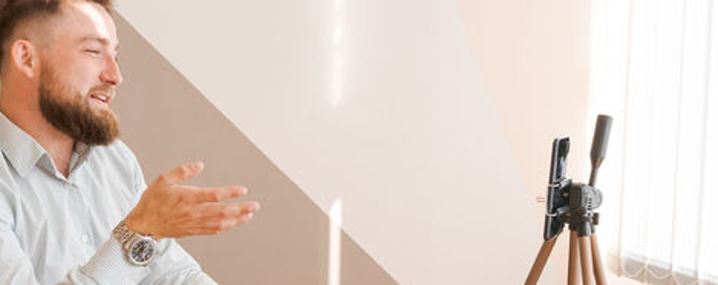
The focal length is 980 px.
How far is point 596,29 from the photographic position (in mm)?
3360

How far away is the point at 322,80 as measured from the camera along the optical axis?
311 centimetres

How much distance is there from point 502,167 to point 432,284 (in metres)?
0.46

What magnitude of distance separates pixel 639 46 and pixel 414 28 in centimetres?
70

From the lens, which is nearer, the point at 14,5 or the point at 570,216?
the point at 570,216

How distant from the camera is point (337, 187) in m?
3.18

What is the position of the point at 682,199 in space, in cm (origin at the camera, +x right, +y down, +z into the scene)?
(93, 17, 291)

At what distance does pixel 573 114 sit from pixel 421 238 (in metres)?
0.66

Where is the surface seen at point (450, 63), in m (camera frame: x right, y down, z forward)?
(0.30, -0.26, 3.26)

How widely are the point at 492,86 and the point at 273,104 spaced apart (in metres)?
0.75

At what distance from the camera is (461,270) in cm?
336

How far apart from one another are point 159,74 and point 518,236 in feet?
4.43

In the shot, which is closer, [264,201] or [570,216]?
[570,216]

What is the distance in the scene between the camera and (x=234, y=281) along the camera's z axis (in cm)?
306

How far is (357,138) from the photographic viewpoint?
3186mm

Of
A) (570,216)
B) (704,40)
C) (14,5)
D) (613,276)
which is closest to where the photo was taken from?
(570,216)

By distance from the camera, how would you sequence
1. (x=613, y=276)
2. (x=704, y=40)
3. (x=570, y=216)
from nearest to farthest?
(x=570, y=216) → (x=704, y=40) → (x=613, y=276)

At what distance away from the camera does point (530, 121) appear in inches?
132

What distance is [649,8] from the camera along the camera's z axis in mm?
3087

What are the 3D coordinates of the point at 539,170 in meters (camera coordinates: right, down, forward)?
(0.61, 0.10, 3.37)

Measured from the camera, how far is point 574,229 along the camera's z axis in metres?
1.59

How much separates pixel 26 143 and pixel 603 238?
2.05 m

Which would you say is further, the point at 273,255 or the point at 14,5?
the point at 273,255
